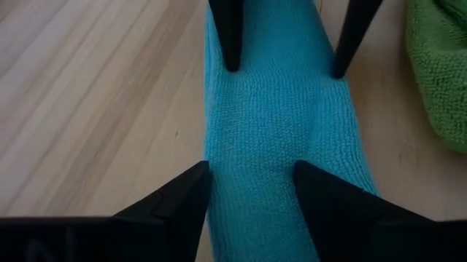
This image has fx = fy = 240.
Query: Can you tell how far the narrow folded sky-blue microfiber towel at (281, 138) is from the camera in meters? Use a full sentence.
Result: Relative to the camera, the narrow folded sky-blue microfiber towel at (281, 138) sits at a depth of 0.114 meters.
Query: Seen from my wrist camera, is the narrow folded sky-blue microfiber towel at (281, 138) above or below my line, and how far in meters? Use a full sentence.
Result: For the arm to point straight at the narrow folded sky-blue microfiber towel at (281, 138), its up/down shift in the gripper's own frame is 0.014 meters up.
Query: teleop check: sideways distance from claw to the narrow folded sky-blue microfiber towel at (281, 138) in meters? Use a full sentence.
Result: The horizontal offset in the image from the tool tip to the narrow folded sky-blue microfiber towel at (281, 138) is 0.012 meters to the right.
